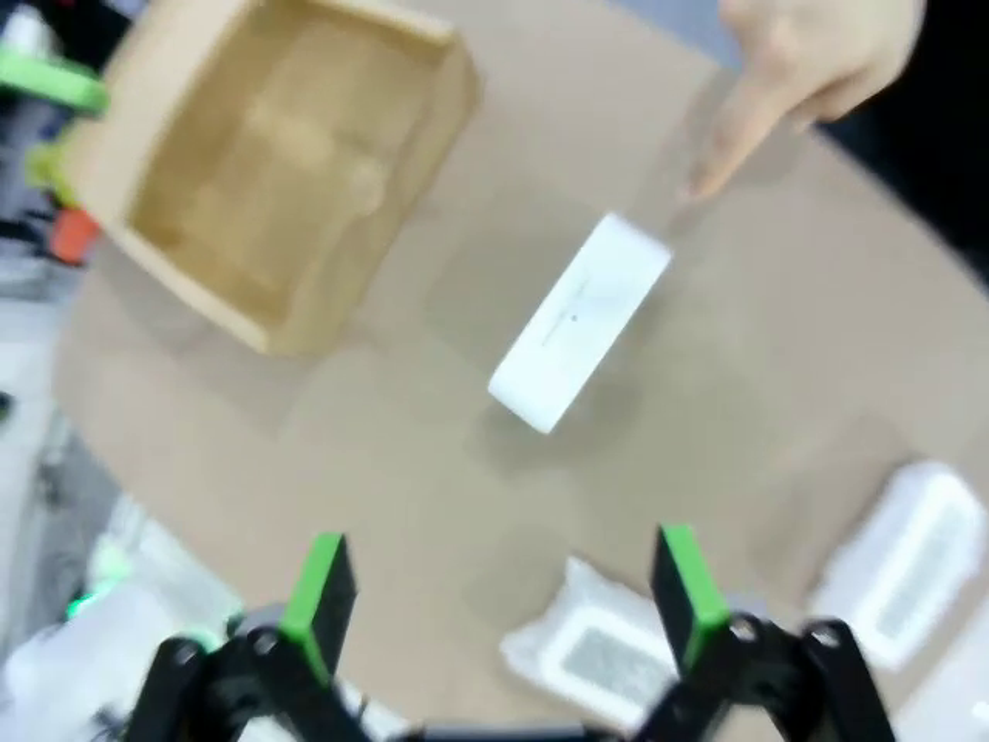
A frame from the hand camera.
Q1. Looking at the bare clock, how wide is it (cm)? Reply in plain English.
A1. A gripper closing on the bare clock needs an opening of about 4.8 centimetres.

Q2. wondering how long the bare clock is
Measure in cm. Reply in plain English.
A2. The estimate for the length of the bare clock is 13.3 centimetres.

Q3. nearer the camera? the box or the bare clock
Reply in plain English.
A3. Depth-wise, of the box and the bare clock, the nearer is the bare clock.

